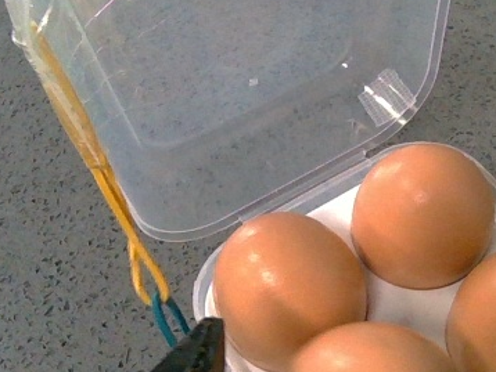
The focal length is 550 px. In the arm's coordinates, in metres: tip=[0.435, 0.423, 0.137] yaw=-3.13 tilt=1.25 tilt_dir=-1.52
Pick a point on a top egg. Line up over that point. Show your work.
Top egg: pixel (423, 216)
Where the gripper would land: (360, 356)
Gap right in the picture ≈ 0.019 m
Gap up in the picture ≈ 0.046 m
Picture right, in the arm's axes = (cos(yaw), sin(yaw)) = (cos(-3.13), sin(-3.13)) = (-1.000, -0.012)
Picture up, in the arm's axes = (-sin(yaw), cos(yaw)) = (0.012, -1.000)
Move = gap right · picture right + gap up · picture up = 0.019 · (-1.000, -0.012) + 0.046 · (0.012, -1.000) = (-0.018, -0.046) m
Target = tip + move = (0.435, 0.423) + (-0.018, -0.046) = (0.417, 0.377) m
Length of the move = √((-0.018)² + (-0.046)²) = 0.049 m
Lined up already (within 0.02 m)? 0.049 ≥ 0.02, so no
